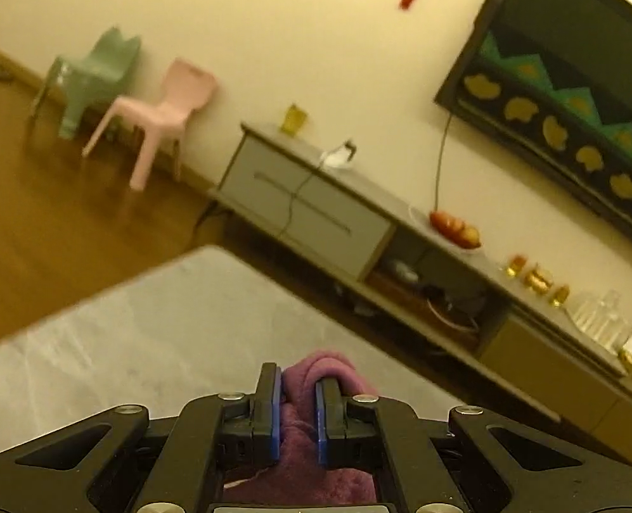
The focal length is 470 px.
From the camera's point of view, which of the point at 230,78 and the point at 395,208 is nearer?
the point at 395,208

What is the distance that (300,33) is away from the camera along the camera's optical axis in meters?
1.882

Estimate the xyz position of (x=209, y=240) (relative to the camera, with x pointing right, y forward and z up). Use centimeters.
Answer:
(-40.0, 175.9, 6.0)

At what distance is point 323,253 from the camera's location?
1676mm

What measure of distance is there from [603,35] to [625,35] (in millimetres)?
107

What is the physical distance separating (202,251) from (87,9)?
2291 millimetres

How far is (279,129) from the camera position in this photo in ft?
6.321

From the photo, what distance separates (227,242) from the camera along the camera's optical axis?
181.3 cm

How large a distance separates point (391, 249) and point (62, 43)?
6.893 feet

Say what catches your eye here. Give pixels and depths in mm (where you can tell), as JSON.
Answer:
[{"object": "wall TV", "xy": [606, 112], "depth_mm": 1519}, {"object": "TV cabinet", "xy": [422, 277], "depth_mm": 1834}, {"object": "purple garment", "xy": [305, 378]}, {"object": "grey table", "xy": [118, 352], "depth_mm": 367}]

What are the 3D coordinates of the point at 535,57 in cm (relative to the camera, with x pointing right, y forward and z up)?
(83.6, 155.6, 75.9)

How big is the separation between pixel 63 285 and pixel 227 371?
88.6 cm

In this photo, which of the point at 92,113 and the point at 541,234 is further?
the point at 92,113

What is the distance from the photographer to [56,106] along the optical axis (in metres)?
2.177

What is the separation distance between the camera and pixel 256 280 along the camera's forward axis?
615mm

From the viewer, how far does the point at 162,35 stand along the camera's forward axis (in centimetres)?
204.2

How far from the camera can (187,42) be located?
6.623 feet

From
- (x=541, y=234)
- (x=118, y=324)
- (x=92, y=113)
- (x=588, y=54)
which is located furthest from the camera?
(x=92, y=113)
